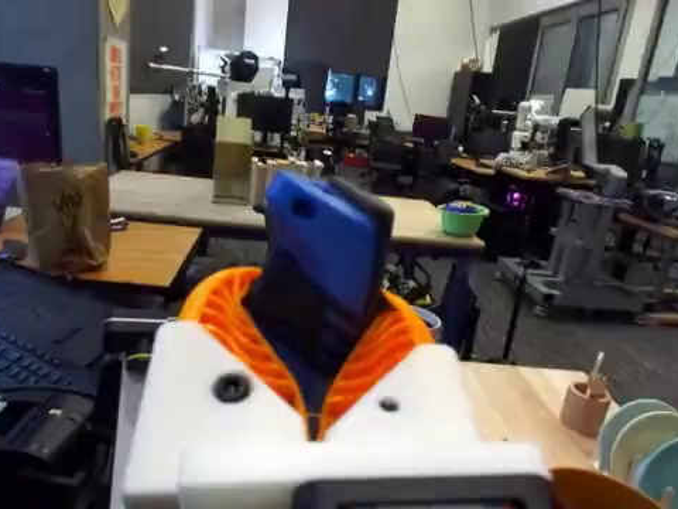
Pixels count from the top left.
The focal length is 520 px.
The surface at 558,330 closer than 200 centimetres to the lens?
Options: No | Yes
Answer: No
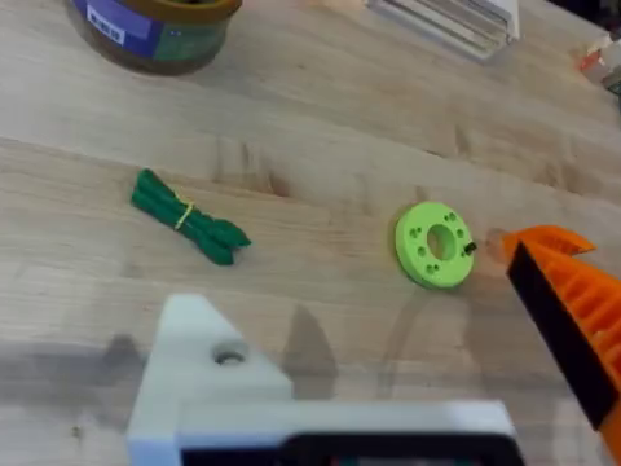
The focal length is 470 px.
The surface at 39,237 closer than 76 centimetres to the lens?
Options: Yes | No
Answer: Yes
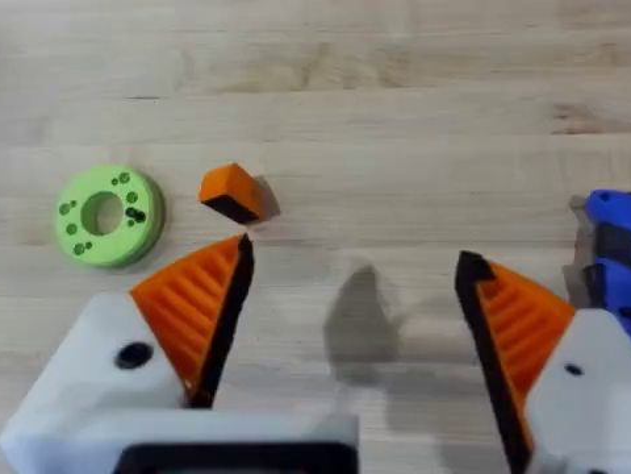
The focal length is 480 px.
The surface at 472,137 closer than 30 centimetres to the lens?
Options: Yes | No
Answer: No
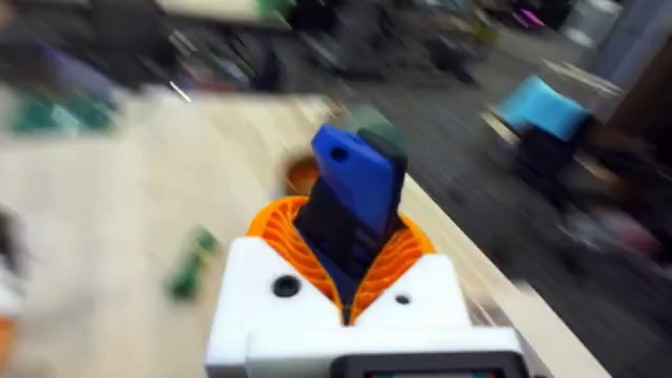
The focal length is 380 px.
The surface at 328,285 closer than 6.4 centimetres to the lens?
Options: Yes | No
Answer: No
